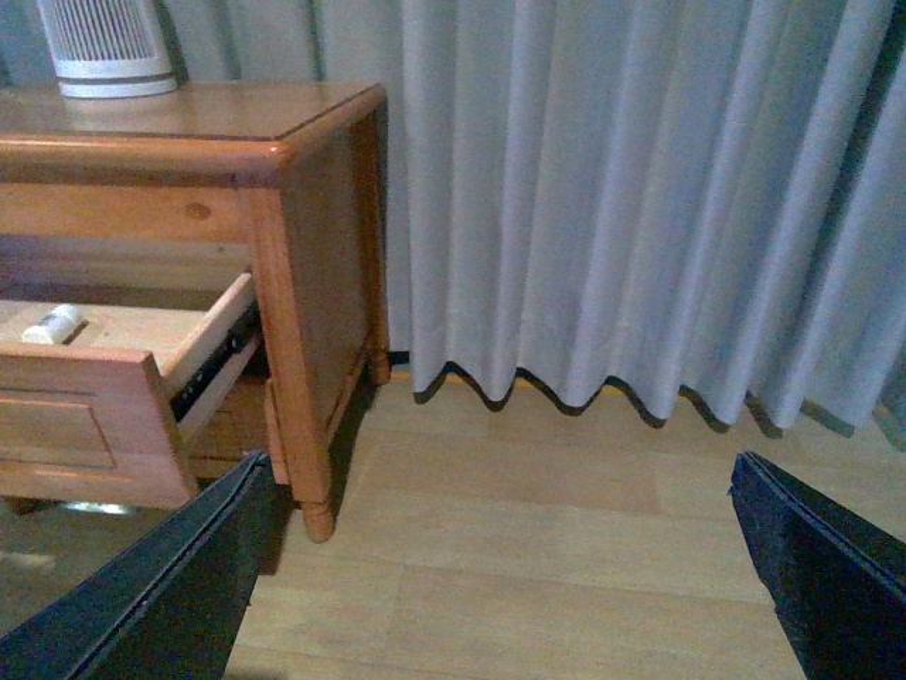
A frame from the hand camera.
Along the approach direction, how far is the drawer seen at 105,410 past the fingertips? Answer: About 219 mm.
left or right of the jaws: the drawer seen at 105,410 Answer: It's left for the drawer seen at 105,410.
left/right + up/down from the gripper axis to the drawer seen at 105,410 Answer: Go 236 mm left and 149 mm down.
